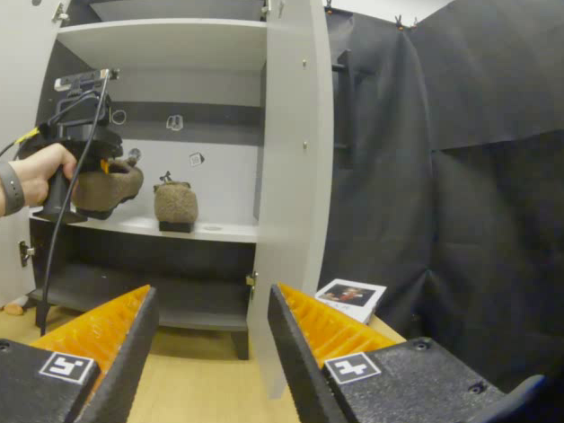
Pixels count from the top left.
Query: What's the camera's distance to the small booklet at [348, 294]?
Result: 29.9in.
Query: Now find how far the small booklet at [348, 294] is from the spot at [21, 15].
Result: 41.0in.
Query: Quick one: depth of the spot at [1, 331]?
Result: 13.0in.
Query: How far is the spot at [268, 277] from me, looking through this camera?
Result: 15.2in.
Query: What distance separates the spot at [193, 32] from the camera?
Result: 18.2in.
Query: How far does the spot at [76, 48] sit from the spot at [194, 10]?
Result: 13.0in.
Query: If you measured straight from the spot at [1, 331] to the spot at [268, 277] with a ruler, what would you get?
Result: 22.9in.
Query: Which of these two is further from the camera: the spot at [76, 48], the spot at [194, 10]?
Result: The spot at [194, 10].
